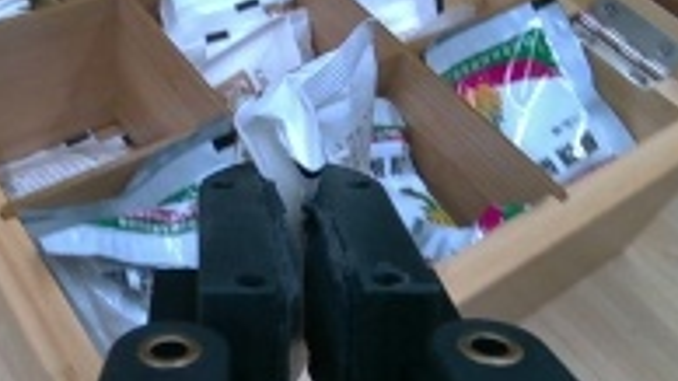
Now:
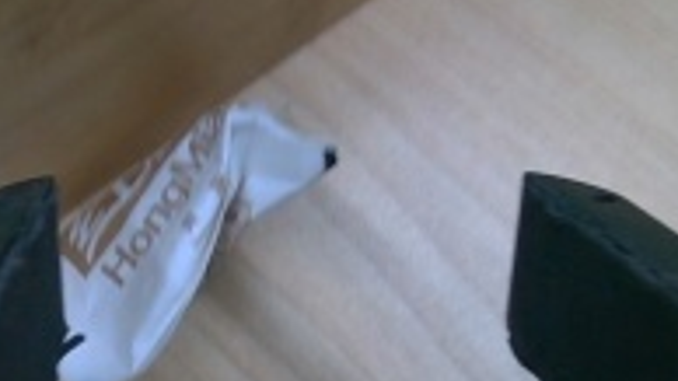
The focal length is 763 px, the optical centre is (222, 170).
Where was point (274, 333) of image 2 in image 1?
out of view
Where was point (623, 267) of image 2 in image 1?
on the gripper
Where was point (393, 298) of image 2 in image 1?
out of view
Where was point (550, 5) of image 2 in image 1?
out of view
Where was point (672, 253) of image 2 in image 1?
on the gripper
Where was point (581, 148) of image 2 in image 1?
out of view
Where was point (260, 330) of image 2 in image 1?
out of view
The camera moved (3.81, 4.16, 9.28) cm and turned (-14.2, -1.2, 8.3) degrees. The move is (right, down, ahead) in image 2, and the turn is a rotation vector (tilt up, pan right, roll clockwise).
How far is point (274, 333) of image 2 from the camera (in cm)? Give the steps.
In image 1: out of view, so can't triangulate
Estimated depth ≈ 13.7 cm
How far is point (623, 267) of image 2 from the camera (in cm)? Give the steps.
In image 1: it moves with the camera, so can't triangulate
Estimated depth ≈ 7.4 cm
